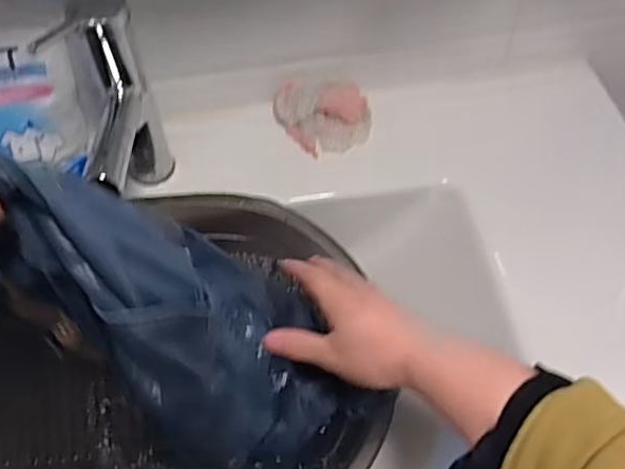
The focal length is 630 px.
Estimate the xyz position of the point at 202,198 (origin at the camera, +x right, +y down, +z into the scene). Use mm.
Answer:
(-107, -35, 608)

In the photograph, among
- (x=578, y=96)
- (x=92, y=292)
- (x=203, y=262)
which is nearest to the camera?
(x=92, y=292)

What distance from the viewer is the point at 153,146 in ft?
2.039

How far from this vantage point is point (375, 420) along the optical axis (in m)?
0.545

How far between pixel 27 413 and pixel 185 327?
26.2 cm

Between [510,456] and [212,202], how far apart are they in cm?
37.7

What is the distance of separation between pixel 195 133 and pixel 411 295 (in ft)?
0.961

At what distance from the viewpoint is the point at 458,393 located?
0.360 m

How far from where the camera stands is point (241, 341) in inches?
17.80

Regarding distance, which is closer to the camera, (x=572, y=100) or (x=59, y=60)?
(x=59, y=60)

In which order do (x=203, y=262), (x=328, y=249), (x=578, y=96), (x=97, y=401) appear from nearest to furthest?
(x=203, y=262)
(x=97, y=401)
(x=328, y=249)
(x=578, y=96)

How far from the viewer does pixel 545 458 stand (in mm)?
316

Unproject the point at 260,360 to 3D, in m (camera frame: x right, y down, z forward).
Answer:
(-0.038, 0.093, 0.460)

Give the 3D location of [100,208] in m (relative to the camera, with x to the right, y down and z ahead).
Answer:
(-0.116, -0.014, 0.342)

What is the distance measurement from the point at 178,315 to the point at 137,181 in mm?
307

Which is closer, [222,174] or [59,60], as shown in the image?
[59,60]

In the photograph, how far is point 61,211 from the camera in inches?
12.27

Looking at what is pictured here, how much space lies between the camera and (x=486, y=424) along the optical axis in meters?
0.346

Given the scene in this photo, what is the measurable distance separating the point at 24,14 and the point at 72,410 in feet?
1.164

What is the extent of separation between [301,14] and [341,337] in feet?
1.257

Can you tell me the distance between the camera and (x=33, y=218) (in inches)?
12.43

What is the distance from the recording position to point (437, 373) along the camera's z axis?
37.2 cm

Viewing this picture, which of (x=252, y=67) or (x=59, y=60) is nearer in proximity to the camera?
(x=59, y=60)
